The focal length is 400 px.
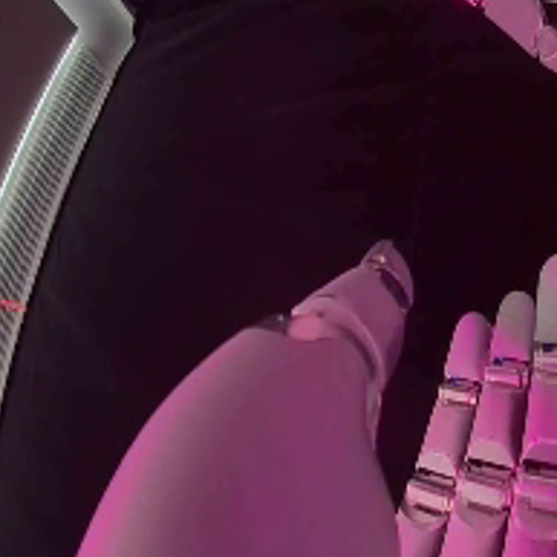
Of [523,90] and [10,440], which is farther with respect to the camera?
[10,440]

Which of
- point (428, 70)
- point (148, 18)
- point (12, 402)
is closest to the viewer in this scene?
point (428, 70)

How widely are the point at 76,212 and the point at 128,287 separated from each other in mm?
480

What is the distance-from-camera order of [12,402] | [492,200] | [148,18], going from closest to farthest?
[492,200], [12,402], [148,18]

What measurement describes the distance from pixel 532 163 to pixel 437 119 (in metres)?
0.21

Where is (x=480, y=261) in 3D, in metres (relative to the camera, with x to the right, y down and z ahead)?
(0.332, -0.034, 0.605)

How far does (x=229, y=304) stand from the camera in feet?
2.61

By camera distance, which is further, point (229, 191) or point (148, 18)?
point (148, 18)

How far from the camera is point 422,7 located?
948 millimetres

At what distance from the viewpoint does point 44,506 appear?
840mm

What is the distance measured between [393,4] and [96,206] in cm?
99.2

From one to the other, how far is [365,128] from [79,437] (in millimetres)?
863

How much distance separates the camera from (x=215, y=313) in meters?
0.80

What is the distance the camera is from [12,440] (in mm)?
1005

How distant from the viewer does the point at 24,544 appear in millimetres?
829

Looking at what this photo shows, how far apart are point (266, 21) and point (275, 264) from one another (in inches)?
30.54

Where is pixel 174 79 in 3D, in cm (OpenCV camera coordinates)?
(-36.2, -55.4, 131.8)

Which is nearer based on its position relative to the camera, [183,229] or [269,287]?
[269,287]

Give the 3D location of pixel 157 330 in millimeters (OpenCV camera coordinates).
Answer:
(-271, 84, 864)

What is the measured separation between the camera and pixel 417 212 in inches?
27.38

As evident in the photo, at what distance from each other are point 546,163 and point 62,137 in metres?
1.55

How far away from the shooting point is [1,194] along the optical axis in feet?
3.99

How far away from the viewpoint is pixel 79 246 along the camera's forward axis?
1.18 meters
